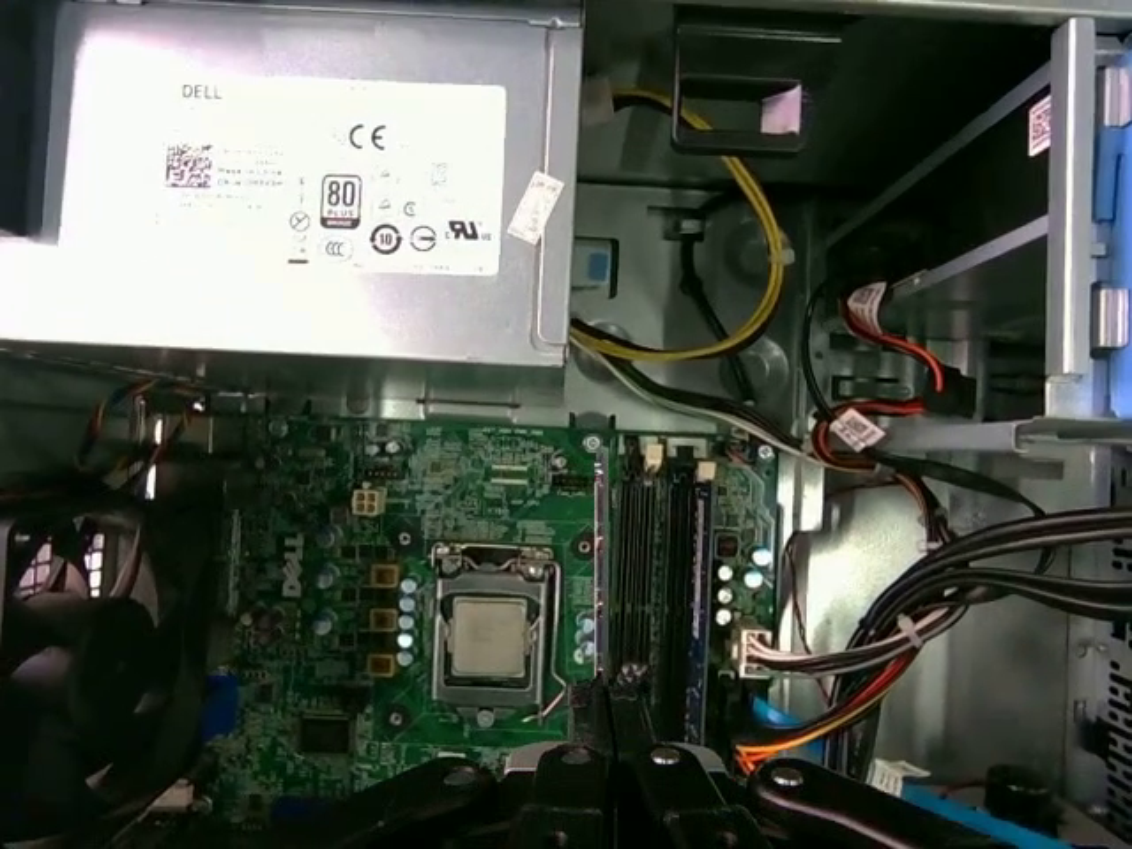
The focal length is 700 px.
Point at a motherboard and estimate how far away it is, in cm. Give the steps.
Location: (421, 566)
Edge pixels: (225, 619), (723, 642)
Apparent size = √((723 - 225)² + (642 - 619)²) = 499 px
True size ≈ 20.7 cm
Depth = focal length × true size / apparent size = 700 × 20.7 / 499 = 29.0 cm
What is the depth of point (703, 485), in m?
0.282
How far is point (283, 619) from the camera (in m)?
0.293
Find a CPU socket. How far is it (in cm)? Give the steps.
Location: (497, 591)
Edge pixels: (490, 706), (496, 545)
Apparent size = √((496 - 490)² + (706 - 545)²) = 161 px
True size ≈ 6.6 cm
Depth = focal length × true size / apparent size = 700 × 6.6 / 161 = 28.7 cm
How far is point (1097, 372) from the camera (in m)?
0.153
